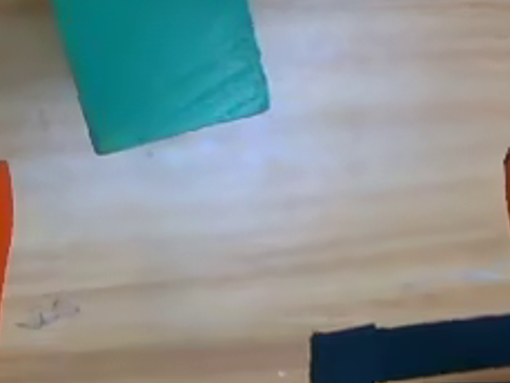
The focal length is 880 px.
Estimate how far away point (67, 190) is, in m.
0.237
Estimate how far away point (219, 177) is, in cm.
24.2
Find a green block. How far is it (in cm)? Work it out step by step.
Pixel: (152, 7)
Opposite edges: (68, 57), (249, 9)
Size in pixels = sqrt((249 - 68)^2 + (57 - 9)^2) = 187 px
Physical size ≈ 4.0 cm
Distance = focal length * physical size / size in pixels = 880 * 4.0 / 187 = 18.8 cm
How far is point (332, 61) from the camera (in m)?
0.236
